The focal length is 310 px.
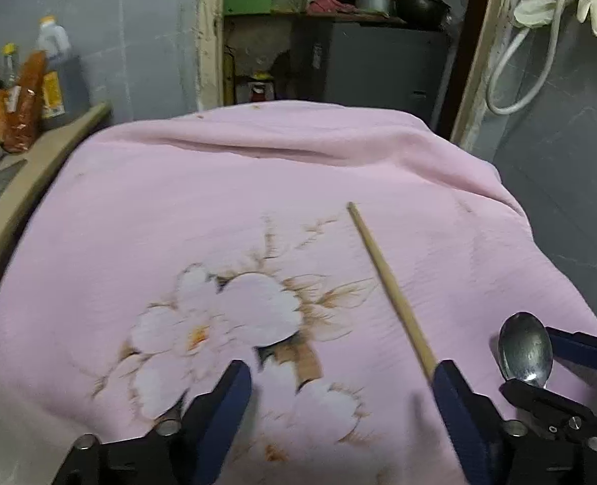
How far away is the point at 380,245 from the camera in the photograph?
211 mm

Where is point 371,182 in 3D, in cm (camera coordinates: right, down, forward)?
(6.3, -5.4, 26.8)

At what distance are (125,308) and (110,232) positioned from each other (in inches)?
3.16

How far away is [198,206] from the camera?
0.769ft

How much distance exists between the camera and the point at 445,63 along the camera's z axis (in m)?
1.005

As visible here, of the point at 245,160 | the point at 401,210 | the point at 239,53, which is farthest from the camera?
the point at 239,53

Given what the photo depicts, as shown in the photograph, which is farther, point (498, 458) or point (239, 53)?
point (239, 53)

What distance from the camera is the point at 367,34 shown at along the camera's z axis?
2.877 feet

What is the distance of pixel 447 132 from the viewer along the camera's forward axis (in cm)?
87.6

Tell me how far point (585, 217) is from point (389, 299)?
2.397 feet

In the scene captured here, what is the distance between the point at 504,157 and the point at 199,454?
103.5 centimetres

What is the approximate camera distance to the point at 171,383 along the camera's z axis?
0.443 ft

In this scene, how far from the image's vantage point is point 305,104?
362 mm

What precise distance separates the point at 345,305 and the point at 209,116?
0.282m

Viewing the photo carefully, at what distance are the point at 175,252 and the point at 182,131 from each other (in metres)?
0.165

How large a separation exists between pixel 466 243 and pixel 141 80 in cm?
68.2

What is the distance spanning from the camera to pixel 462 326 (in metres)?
0.161

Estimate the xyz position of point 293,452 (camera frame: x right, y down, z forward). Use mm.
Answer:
(-5, 90, 112)

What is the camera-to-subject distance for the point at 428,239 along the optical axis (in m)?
0.217

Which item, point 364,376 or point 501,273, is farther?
point 501,273

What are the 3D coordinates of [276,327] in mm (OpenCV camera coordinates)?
(-12, 45, 162)

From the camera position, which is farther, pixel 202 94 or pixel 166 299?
pixel 202 94

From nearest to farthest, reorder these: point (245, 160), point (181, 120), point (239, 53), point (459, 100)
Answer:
1. point (245, 160)
2. point (181, 120)
3. point (459, 100)
4. point (239, 53)
